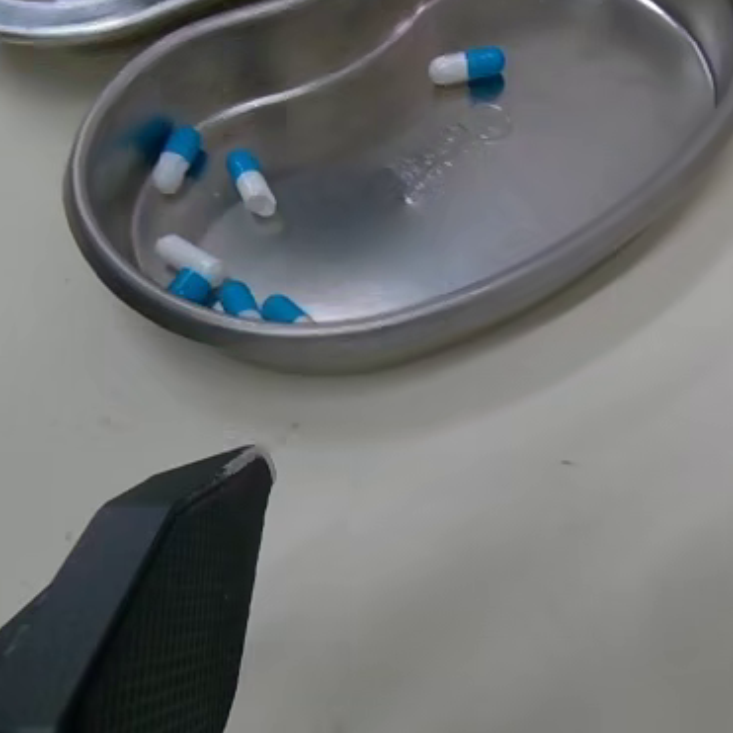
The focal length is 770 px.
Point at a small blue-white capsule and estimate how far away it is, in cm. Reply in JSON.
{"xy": [479, 64], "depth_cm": 20.9}
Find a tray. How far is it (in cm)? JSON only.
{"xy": [439, 212], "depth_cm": 19.8}
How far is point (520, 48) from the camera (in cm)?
22.1
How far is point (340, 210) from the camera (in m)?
0.197
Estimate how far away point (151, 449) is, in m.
0.170
